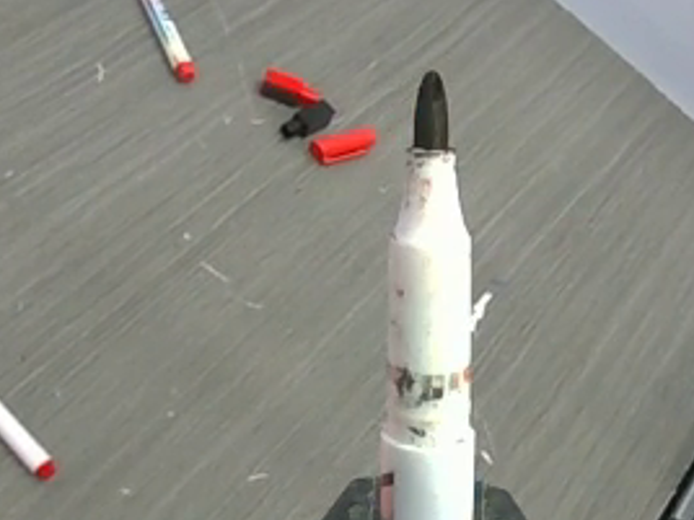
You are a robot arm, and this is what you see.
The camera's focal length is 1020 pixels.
The estimated depth of the point at (185,275) from the camera is 52.9 cm.
The camera sees the point at (532,14) at a depth of 75.0 cm.
The estimated distance from the point at (185,275) to the point at (620,479) is 25.9 cm.
